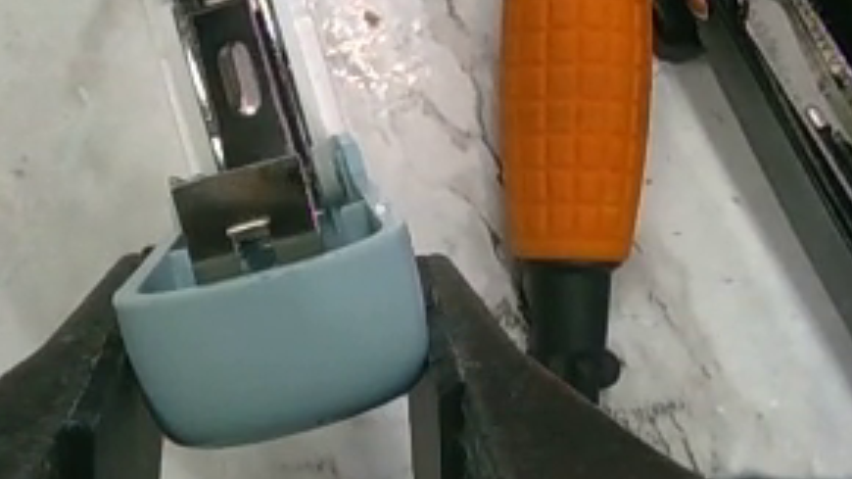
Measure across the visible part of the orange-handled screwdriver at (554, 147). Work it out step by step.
Real span ≈ 2.5 cm
Edge pixels: (501, 145), (644, 153)
Apparent span = √((644 - 501)² + (153 - 145)²) = 143 px
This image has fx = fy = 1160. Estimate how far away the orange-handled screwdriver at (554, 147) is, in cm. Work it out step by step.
Distance = focal length × real span / apparent span = 1160 × 2.5 / 143 = 20.3 cm
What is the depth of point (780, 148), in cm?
20.3
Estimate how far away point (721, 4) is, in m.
0.20
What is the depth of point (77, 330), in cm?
11.6
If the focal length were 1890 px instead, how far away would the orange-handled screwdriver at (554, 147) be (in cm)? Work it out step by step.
Distance = focal length × real span / apparent span = 1890 × 2.5 / 143 = 33.0 cm
